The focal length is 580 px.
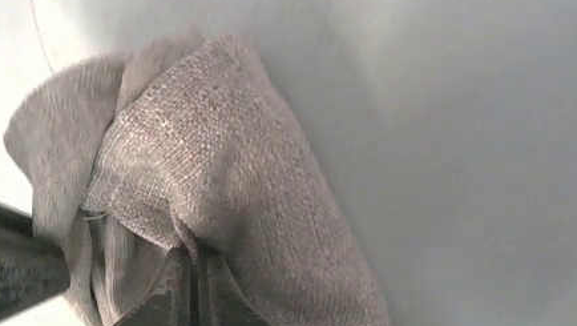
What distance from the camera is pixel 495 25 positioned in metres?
0.107

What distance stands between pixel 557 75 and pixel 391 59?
3.0 cm

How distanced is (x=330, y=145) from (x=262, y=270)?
0.032m

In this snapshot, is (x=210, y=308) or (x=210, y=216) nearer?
(x=210, y=308)

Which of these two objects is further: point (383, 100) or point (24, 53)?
point (24, 53)

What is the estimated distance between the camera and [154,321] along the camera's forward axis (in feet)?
0.300

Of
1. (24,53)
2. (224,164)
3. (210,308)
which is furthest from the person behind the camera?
(24,53)

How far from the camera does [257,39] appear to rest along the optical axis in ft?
0.453

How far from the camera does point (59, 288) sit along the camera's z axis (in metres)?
0.135

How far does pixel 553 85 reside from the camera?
0.104m

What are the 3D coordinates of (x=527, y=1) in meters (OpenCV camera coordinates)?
(0.039, -0.027, 0.104)

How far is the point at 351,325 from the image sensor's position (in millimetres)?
125

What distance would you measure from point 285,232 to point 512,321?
0.153 ft

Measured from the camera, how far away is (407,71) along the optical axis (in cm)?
11.8

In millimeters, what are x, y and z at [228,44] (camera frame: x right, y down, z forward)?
(-14, -26, 126)

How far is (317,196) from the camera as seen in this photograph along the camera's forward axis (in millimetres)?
127

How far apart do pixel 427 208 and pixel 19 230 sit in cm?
9.4

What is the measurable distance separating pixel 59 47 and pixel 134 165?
8.5 cm

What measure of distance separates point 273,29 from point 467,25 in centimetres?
4.4

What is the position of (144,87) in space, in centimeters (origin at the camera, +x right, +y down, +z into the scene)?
(-3.3, -1.7, 12.7)

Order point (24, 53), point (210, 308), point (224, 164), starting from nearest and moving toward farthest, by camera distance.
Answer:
point (210, 308) < point (224, 164) < point (24, 53)

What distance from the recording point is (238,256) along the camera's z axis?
12.7 cm
